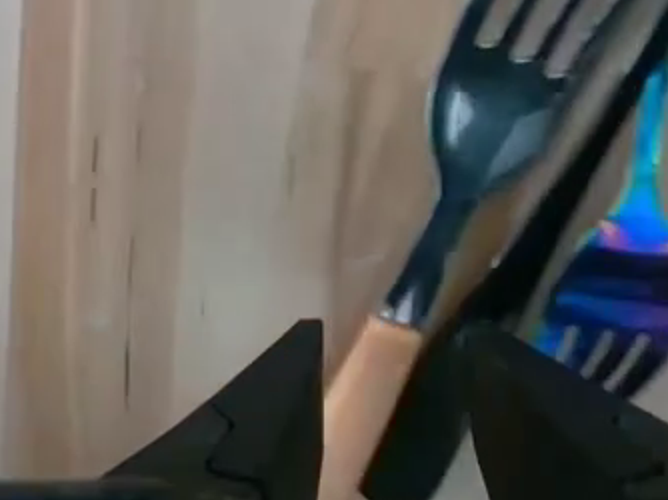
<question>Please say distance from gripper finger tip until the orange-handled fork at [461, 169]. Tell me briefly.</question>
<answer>Straight-line range from the fingertips to the orange-handled fork at [461, 169]: 32 millimeters.</answer>
